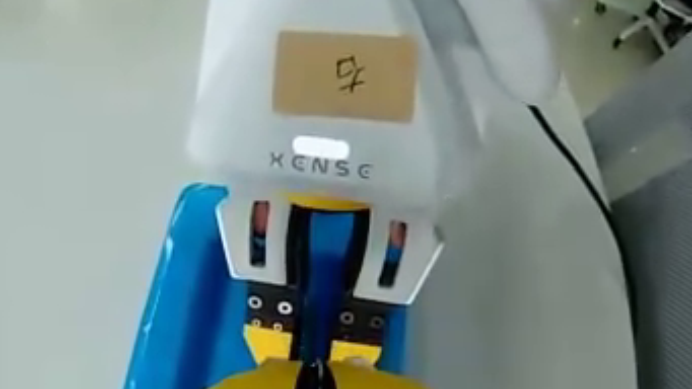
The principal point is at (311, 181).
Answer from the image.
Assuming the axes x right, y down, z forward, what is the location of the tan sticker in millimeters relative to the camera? (4, -17, 74)
